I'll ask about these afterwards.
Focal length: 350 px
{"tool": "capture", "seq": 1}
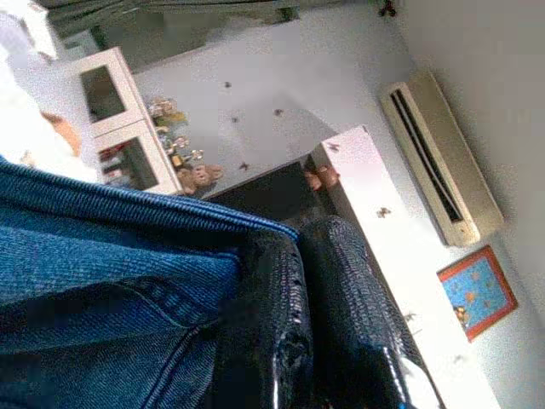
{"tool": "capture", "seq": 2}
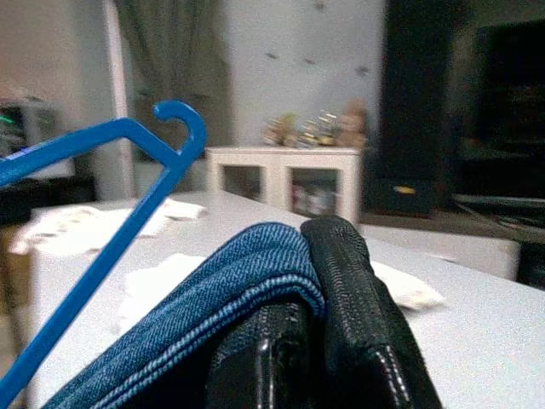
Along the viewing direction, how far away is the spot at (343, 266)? About 71 mm.
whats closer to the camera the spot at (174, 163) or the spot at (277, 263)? The spot at (277, 263).
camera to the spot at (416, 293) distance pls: About 554 mm.
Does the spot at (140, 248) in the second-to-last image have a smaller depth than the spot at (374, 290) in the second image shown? No.
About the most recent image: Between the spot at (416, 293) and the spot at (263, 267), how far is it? About 559 mm.
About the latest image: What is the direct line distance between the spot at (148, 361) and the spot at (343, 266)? About 42 mm.
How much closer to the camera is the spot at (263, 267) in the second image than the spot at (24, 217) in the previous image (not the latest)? 23 mm.
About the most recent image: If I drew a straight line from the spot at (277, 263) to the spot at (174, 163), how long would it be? About 115 mm.
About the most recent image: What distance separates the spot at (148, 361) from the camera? About 64 mm.
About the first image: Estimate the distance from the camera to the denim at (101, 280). About 84 mm.
